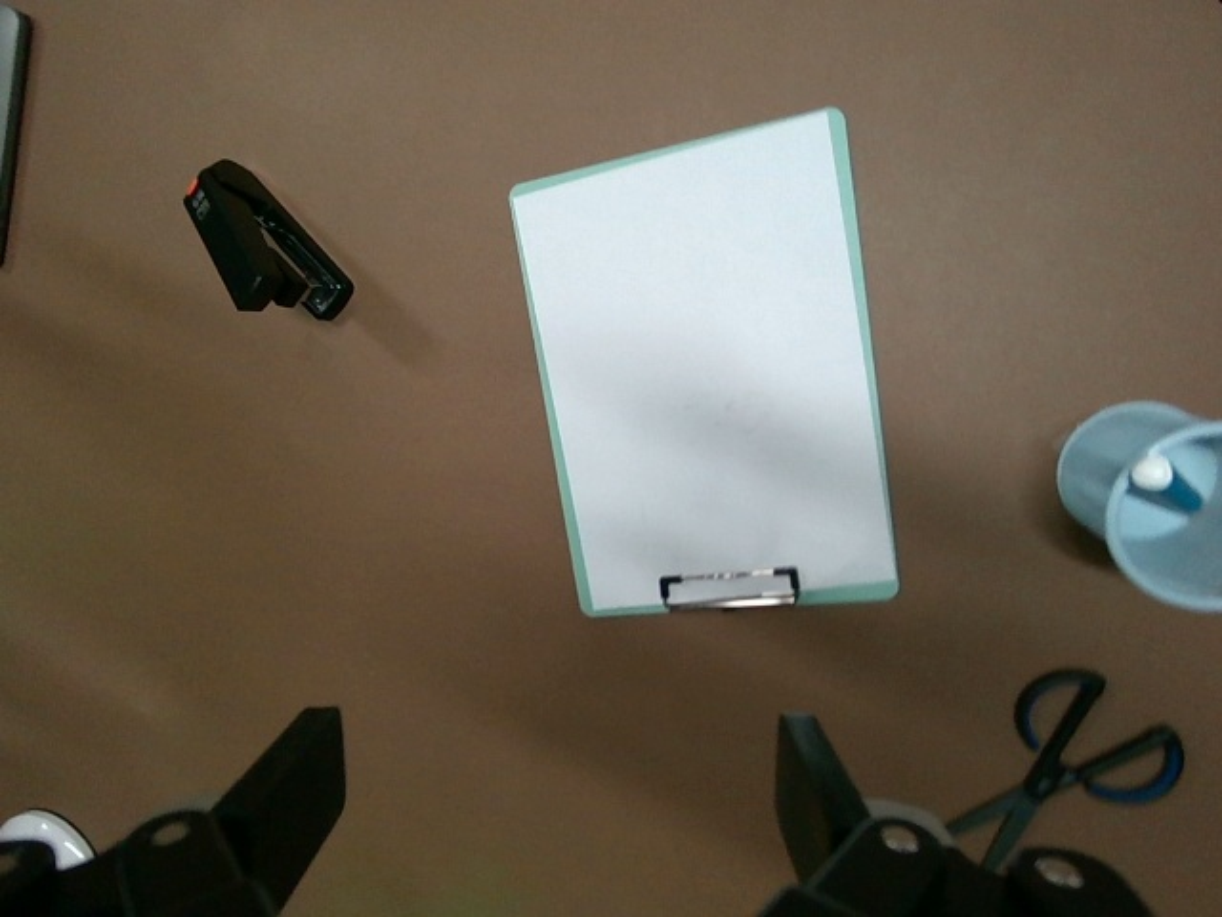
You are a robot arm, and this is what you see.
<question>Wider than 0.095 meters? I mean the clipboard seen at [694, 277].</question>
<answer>yes</answer>
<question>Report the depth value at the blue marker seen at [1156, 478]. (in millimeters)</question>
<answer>~325 millimeters</answer>
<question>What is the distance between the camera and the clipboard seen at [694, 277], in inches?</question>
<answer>~19.0 inches</answer>
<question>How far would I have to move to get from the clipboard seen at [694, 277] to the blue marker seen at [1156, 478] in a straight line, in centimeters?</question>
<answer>~27.7 centimeters</answer>
